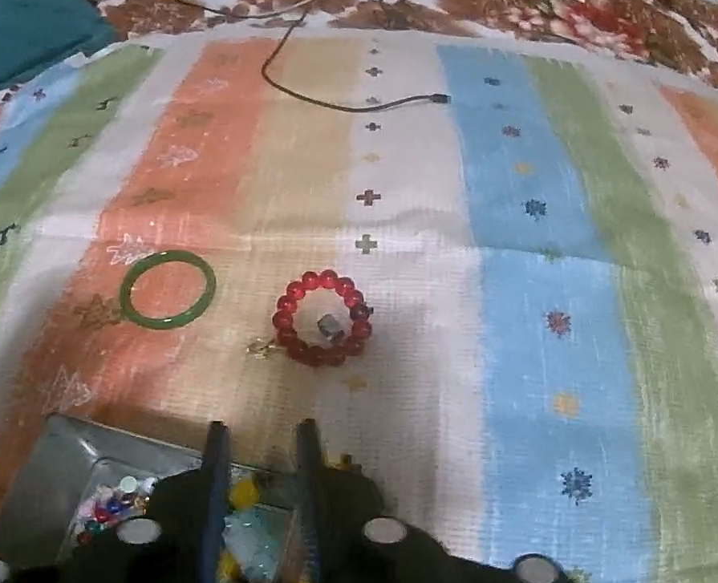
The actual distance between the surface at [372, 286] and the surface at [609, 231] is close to 22cm.
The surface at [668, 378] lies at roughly 30cm from the camera.
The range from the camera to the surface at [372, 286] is 35cm.
